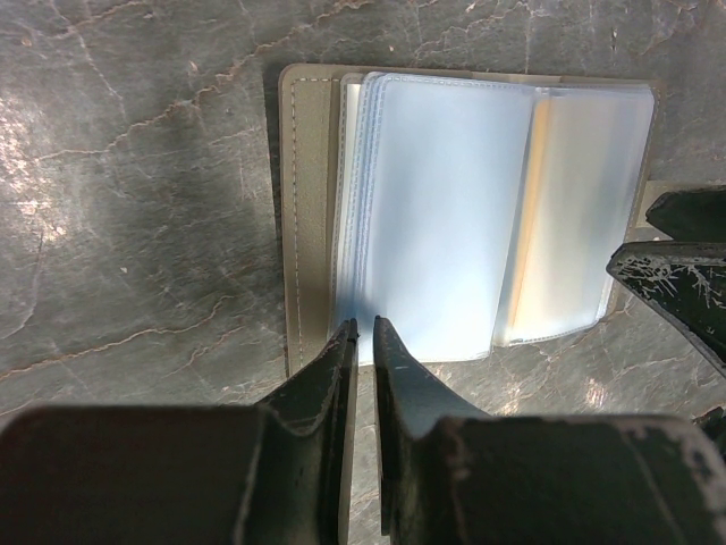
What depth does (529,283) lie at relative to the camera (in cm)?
17.3

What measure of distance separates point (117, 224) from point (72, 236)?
0.035 feet

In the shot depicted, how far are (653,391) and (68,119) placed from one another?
0.320m

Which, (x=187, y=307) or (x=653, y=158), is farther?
(x=653, y=158)

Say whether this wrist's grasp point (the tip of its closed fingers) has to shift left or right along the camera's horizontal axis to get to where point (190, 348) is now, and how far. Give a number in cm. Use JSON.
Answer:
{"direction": "left", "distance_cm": 5.2}

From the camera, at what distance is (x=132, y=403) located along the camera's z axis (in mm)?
135

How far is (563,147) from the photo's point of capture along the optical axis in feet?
0.509

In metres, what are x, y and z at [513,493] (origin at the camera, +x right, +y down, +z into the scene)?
(0.010, 0.015, 0.030)

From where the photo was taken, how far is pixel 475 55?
0.458 ft

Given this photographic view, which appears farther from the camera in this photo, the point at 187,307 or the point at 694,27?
the point at 694,27

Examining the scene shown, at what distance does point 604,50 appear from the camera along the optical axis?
0.529 feet

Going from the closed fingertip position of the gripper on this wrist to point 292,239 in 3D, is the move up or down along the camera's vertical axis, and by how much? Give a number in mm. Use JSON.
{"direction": "up", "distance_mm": 30}

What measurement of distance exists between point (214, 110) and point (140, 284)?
51 millimetres

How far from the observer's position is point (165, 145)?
111 mm

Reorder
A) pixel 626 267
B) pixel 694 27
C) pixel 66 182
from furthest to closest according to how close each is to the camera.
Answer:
1. pixel 694 27
2. pixel 626 267
3. pixel 66 182

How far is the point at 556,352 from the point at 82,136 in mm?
206

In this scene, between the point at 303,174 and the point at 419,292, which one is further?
the point at 419,292

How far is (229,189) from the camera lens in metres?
0.122

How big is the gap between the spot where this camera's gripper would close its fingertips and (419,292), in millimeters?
23

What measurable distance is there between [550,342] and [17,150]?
8.18 inches

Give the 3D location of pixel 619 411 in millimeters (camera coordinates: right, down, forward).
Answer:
(151, 83, 265)

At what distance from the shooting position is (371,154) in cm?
12.5

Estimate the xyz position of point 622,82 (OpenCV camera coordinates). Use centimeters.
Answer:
(9.8, -7.4, 17.0)

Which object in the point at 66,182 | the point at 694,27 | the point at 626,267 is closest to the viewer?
the point at 66,182

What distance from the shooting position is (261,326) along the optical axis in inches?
5.55

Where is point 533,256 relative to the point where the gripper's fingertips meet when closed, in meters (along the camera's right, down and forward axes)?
(0.064, -0.026, 0.019)

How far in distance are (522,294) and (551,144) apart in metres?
0.057
